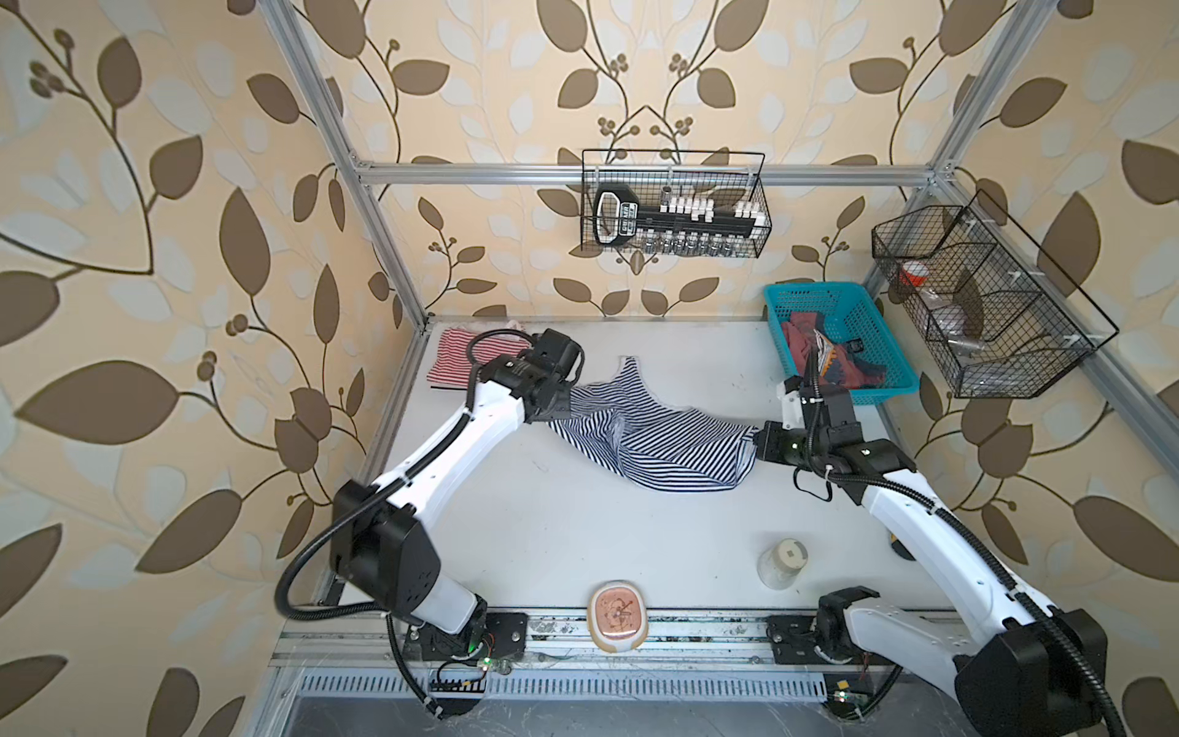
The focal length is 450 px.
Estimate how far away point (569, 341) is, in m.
0.66
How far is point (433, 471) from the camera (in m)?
0.46
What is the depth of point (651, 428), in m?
0.97
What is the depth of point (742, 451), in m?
0.84
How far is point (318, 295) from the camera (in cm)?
84.4
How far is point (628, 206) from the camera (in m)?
0.83
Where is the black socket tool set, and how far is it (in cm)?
(678, 225), 84.8 cm
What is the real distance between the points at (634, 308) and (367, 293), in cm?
65.7
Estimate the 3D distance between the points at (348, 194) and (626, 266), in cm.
62.8
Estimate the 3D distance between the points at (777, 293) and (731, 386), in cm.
28.4
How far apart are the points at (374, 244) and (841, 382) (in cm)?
113.2
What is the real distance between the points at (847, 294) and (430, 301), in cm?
110.0
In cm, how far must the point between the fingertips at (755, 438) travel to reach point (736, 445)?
3.8
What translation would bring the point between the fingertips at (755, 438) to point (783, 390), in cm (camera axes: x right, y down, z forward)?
2.7, -9.3, -6.5
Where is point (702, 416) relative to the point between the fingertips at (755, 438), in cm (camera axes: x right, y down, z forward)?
-6.7, -2.4, 14.9
